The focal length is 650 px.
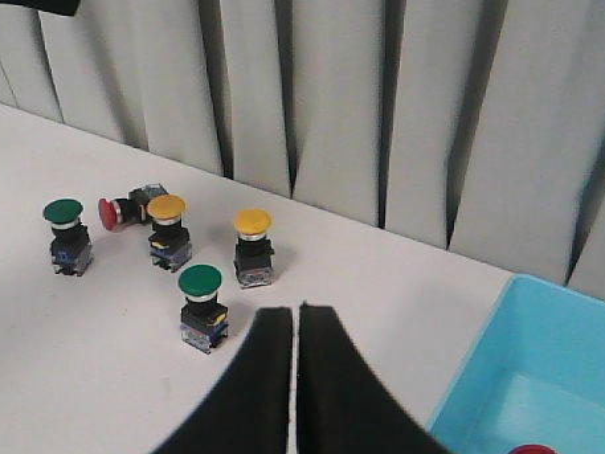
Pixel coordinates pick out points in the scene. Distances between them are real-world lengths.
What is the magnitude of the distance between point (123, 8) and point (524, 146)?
0.50 m

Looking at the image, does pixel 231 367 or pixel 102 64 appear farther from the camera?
pixel 102 64

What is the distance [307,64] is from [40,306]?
0.37 meters

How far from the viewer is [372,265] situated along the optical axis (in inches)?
28.26

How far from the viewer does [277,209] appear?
2.619ft

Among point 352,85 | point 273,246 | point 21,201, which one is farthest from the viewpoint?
point 21,201

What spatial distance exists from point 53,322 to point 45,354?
0.134ft

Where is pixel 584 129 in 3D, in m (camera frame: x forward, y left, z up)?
(0.576, -0.247, 0.086)

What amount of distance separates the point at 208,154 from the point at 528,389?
48.2 centimetres

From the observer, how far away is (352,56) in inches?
25.43

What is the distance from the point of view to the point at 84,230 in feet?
2.24

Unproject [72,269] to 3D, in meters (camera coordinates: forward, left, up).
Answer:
(0.686, 0.242, -0.044)

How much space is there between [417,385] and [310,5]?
380mm

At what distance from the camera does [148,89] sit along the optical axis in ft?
2.73

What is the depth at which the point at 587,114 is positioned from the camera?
1.864 feet

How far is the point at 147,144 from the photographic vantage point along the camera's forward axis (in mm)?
918

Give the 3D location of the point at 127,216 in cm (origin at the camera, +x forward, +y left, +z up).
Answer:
(75.4, 20.3, 1.2)

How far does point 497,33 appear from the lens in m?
0.58

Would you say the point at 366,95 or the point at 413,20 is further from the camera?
the point at 366,95

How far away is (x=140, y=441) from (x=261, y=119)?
382 millimetres

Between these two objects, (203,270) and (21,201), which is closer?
(203,270)

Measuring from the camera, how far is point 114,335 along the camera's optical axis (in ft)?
2.05

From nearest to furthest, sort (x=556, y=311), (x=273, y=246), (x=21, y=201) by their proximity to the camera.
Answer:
(x=556, y=311)
(x=273, y=246)
(x=21, y=201)
